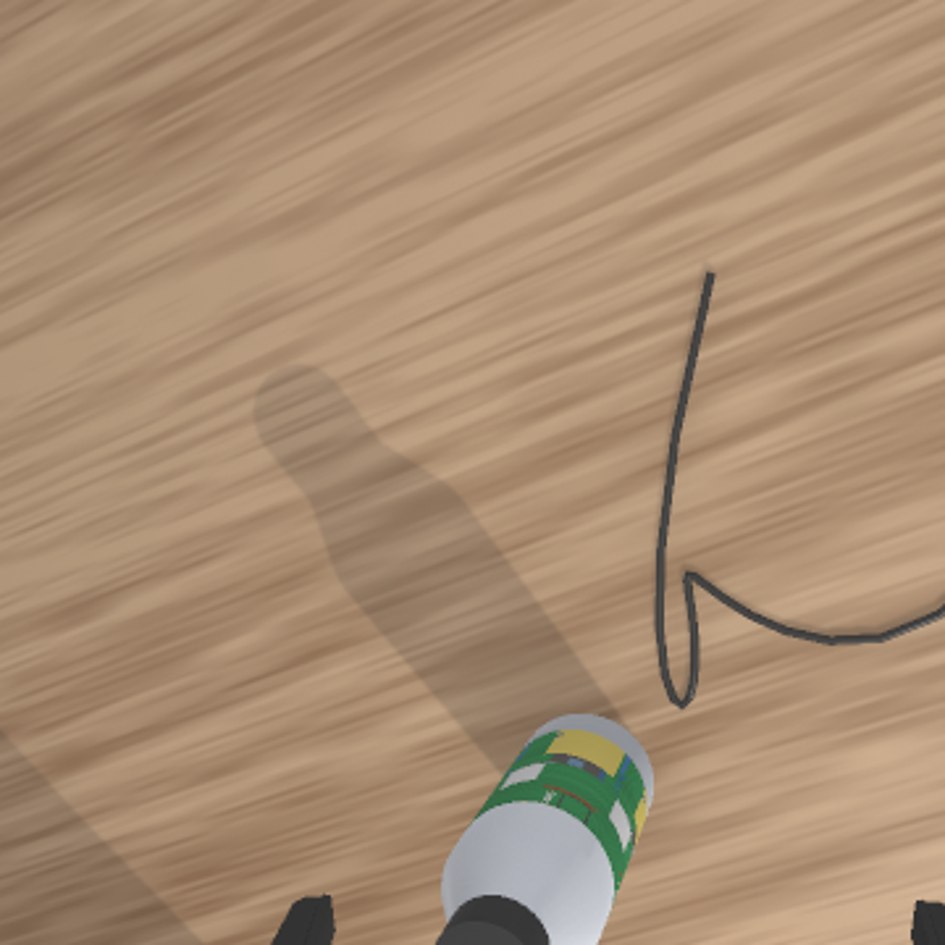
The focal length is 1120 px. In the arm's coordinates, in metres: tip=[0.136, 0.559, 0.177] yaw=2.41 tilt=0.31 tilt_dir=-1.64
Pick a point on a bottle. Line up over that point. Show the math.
Bottle: pixel (549, 838)
Spot straight below the gripper: (769, 504)
Gap right in the image: about -0.055 m
Gap up in the image: about -0.083 m
Image right, in the arm's axes = (cos(yaw), sin(yaw)) = (cos(2.41), sin(2.41)) = (-0.744, 0.668)
Image up, in the arm's axes = (-sin(yaw), cos(yaw)) = (-0.668, -0.744)
Move = gap right * image right + gap up * image up = -0.055 * (-0.744, 0.668) + (-0.083) * (-0.668, -0.744) = (0.096, 0.025) m
New position = tip + move = (0.136, 0.559) + (0.096, 0.025) = (0.232, 0.584) m
Distance to move = sqrt(0.096^2 + 0.025^2) = 0.099 m
Lined up to begin with (within 0.02 m)? 0.099 >= 0.02, so no
